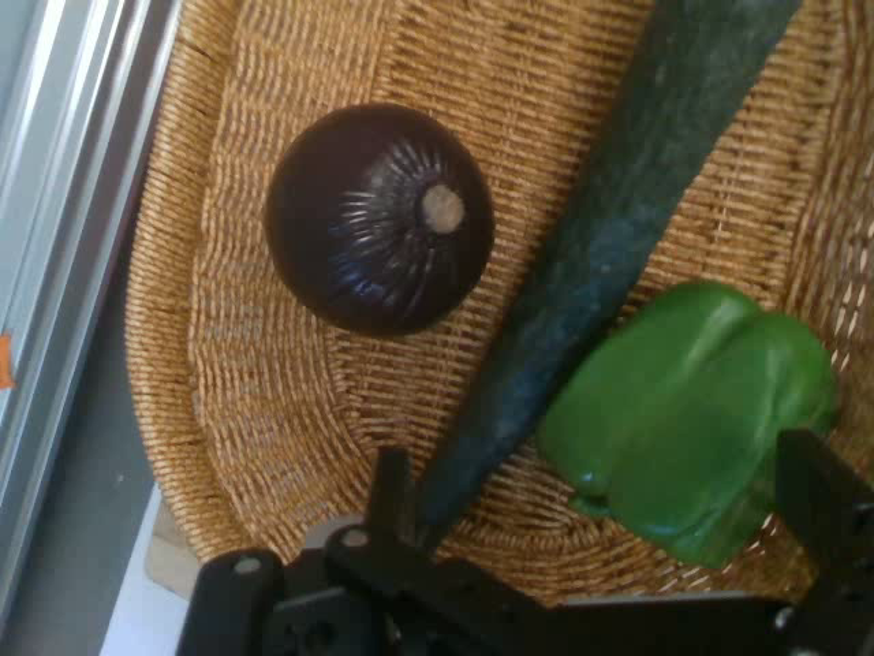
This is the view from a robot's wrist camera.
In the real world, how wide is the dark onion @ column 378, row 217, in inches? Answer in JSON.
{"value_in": 3.1}
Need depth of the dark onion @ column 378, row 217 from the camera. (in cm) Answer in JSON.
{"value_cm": 26.8}
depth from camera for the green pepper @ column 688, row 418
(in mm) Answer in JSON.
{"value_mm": 244}
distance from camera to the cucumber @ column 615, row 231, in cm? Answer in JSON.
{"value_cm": 26.9}
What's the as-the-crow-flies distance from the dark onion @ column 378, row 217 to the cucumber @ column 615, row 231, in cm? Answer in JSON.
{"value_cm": 7.7}
